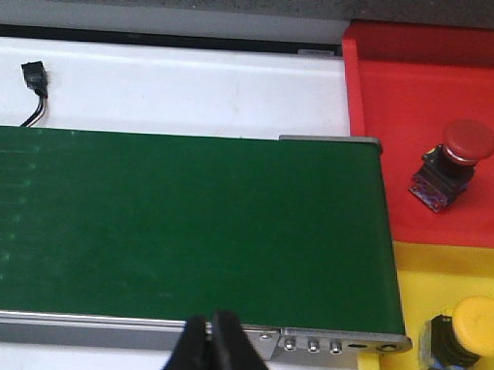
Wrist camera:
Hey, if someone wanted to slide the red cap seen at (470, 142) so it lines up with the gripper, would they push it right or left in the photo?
Left

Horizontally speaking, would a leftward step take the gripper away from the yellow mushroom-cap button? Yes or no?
Yes

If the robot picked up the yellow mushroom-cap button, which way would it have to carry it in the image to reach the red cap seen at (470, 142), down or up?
Up

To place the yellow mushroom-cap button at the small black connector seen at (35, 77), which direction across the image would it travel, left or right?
Left

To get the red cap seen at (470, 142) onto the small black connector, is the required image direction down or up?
Up

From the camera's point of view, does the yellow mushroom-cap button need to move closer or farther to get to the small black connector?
Farther

